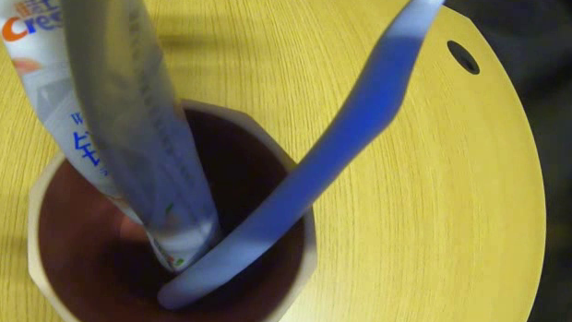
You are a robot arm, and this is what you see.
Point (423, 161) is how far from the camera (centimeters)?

23

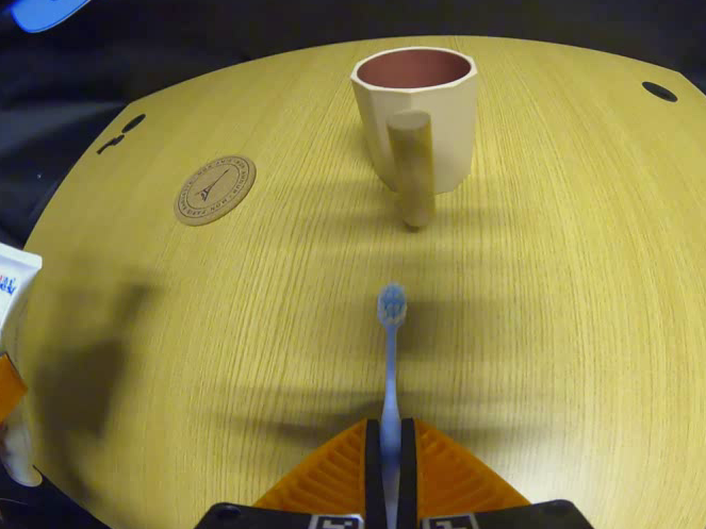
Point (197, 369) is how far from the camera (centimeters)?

21

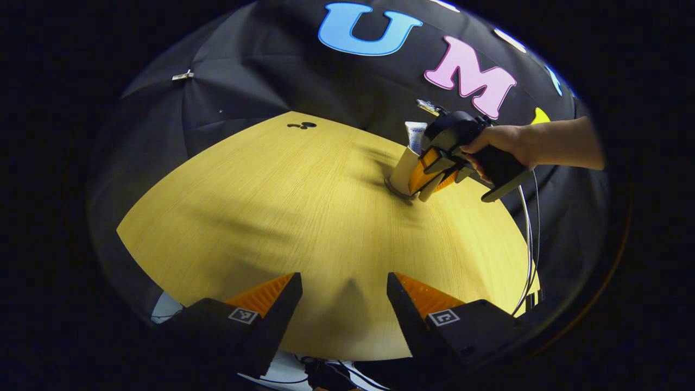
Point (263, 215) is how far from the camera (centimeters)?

22

